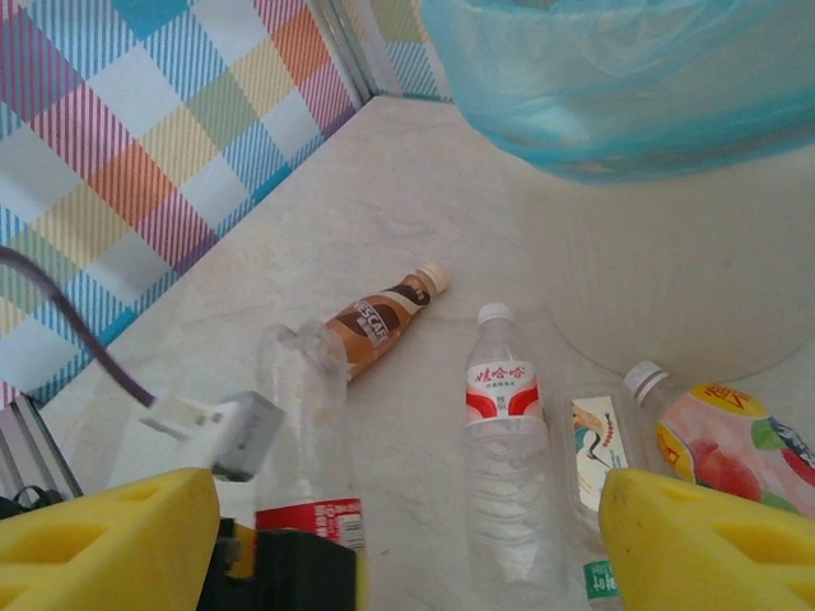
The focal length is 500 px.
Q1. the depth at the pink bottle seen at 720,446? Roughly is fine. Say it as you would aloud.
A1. two hundred ninety-seven millimetres

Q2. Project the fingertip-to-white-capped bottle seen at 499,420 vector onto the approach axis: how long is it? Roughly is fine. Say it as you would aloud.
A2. two hundred fourteen millimetres

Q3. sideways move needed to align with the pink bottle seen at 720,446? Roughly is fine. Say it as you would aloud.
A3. one hundred eighty-eight millimetres to the right

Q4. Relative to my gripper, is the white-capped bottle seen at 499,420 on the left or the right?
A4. right

